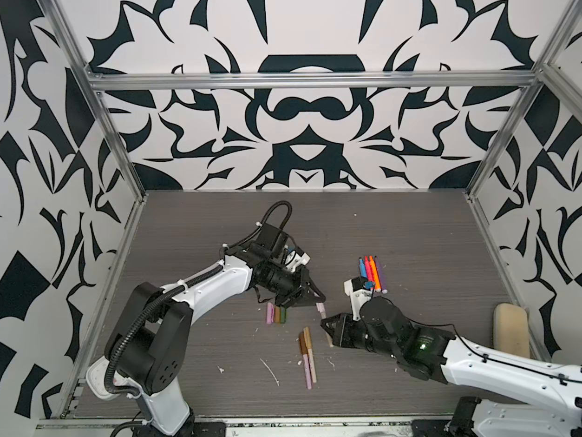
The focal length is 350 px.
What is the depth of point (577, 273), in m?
0.821
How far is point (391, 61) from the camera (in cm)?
93.2
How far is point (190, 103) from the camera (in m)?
1.015
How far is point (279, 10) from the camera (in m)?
0.836
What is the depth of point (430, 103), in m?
1.031
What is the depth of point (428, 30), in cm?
87.3
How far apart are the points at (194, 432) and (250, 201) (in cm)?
72.3
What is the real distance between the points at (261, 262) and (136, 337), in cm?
25.7
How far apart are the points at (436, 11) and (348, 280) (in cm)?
67.0
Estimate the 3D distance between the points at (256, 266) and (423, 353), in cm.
32.5
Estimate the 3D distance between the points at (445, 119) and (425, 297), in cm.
53.8
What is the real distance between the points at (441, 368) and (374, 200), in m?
0.774
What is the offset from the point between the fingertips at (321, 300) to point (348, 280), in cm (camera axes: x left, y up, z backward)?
-5.3, 5.9, 7.6
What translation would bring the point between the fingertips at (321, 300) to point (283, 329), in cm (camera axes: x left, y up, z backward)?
9.1, -9.3, -7.8
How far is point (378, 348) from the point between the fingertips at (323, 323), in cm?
16.9
